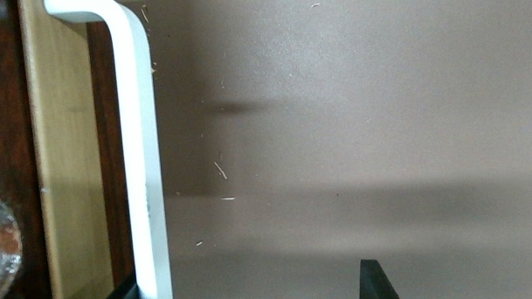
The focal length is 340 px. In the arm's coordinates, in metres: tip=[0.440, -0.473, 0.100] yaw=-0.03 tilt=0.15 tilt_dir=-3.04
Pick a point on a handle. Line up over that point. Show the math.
Handle: at (72, 5)
Going straight down, the gripper lands at: (289, 203)
Offset right in the image ≈ -0.061 m
Offset up in the image ≈ 0.117 m
Image right, in the arm's axes = (cos(yaw), sin(yaw)) = (cos(-0.03), sin(-0.03)) = (1.000, -0.030)
Image up, in the arm's axes = (-sin(yaw), cos(yaw)) = (0.030, 1.000)
Move = offset right × image right + offset up × image up = -0.061 × (1.000, -0.030) + 0.117 × (0.030, 1.000) = (-0.057, 0.119) m
Target = tip + move = (0.440, -0.473) + (-0.057, 0.119) = (0.383, -0.354) m
Distance to move = √((-0.057)² + 0.119²) = 0.132 m
Lined up before the move (within 0.02 m)? 0.132 ≥ 0.02, so no
